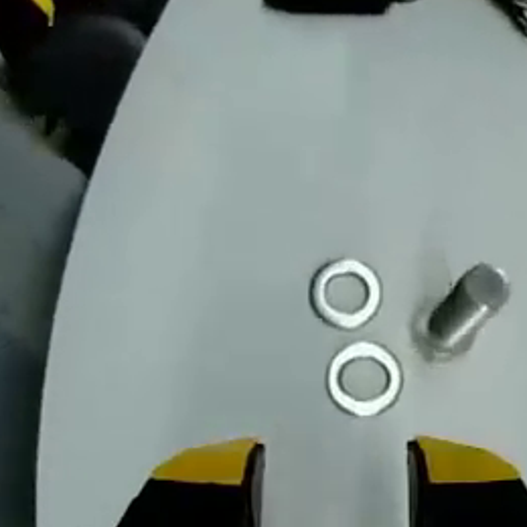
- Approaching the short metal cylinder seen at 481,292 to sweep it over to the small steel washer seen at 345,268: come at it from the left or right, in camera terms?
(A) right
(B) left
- A
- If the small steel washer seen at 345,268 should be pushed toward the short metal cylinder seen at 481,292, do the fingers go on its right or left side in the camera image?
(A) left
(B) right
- A
